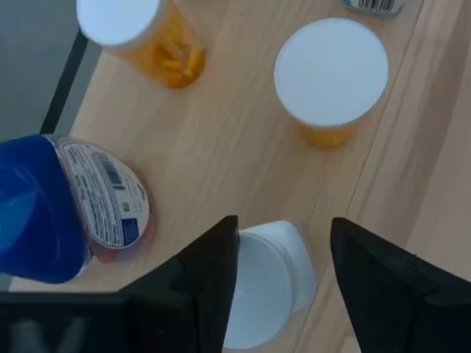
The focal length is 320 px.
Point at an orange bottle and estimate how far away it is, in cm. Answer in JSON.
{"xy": [139, 28], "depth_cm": 14.0}
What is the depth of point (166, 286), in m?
0.06
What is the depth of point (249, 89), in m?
0.20
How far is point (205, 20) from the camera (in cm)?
20.6
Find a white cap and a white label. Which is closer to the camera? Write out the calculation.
White cap: pixel (332, 60), depth: about 12.3 cm
White label: pixel (107, 187), depth: about 16.0 cm
Comparison: 12.3 < 16.0
Closer: white cap
